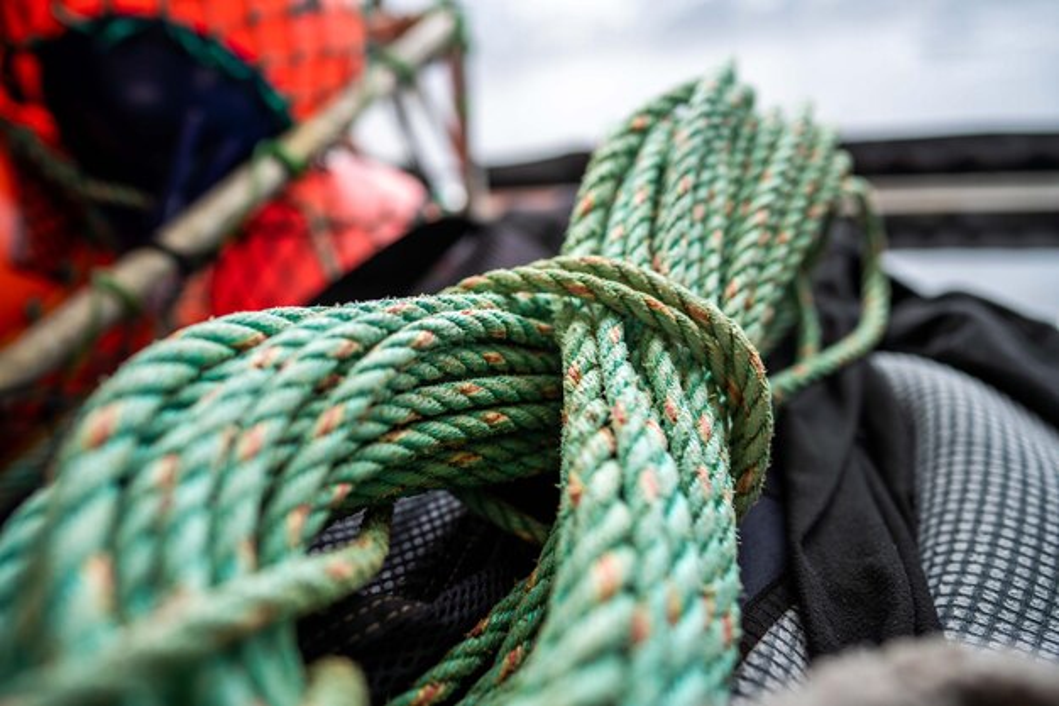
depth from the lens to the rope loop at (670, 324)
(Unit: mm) 419mm
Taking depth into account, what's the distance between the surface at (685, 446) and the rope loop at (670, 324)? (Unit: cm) 5.3cm
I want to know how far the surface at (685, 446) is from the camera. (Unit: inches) 15.5in
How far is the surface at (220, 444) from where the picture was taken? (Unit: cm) 34.7cm
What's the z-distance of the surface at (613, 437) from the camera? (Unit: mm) 387mm
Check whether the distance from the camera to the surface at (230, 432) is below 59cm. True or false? true
